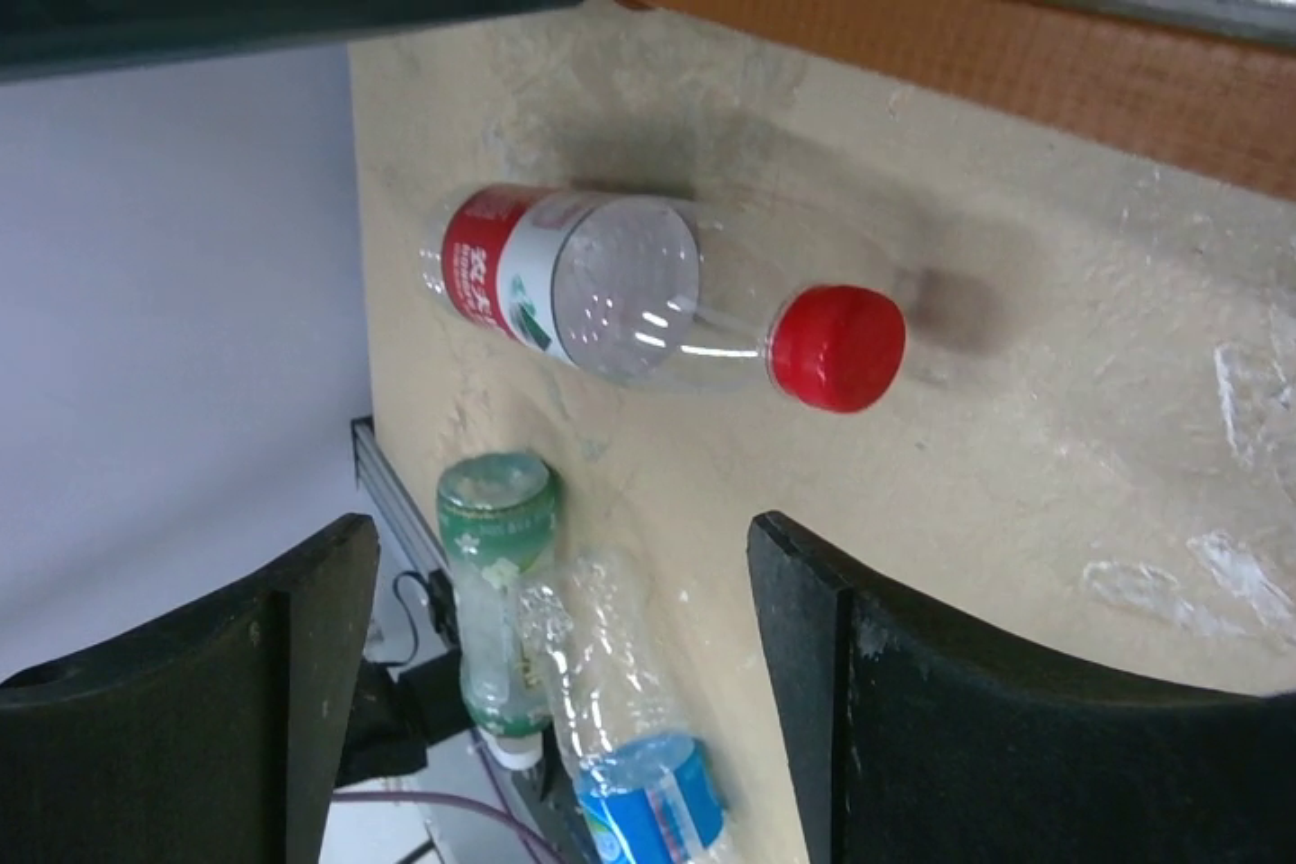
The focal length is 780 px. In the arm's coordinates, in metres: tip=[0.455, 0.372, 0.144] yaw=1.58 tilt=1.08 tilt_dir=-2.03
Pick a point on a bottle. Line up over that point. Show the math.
Bottle: at (614, 279)
Spot straight below the gripper: (966, 388)
Error right in the picture: about -0.095 m
Error up in the picture: about 0.014 m
Picture right, in the arm's axes = (cos(yaw), sin(yaw)) = (cos(1.58), sin(1.58)) = (-0.009, 1.000)
Picture up, in the arm's axes = (-sin(yaw), cos(yaw)) = (-1.000, -0.009)
Move = error right * picture right + error up * picture up = -0.095 * (-0.009, 1.000) + 0.014 * (-1.000, -0.009) = (-0.013, -0.095) m
Goal = tip + move = (0.455, 0.372) + (-0.013, -0.095) = (0.442, 0.277) m
Length of the move = sqrt((-0.013)^2 + (-0.095)^2) = 0.096 m
Already lined up (within 0.02 m)? 0.096 >= 0.02, so no
